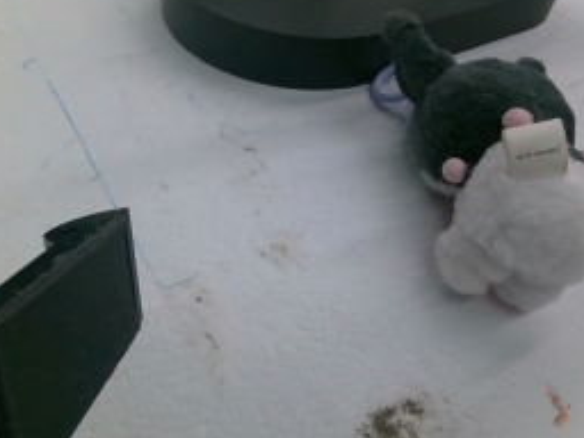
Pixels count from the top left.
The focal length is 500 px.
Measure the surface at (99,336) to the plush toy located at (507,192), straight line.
12.2 centimeters
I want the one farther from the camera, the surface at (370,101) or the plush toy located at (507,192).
the surface at (370,101)
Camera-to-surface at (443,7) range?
32.5 centimeters
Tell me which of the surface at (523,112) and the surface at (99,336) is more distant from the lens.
the surface at (523,112)
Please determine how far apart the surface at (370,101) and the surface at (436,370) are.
14.2 centimeters
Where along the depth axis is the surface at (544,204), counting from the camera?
14.4 centimeters
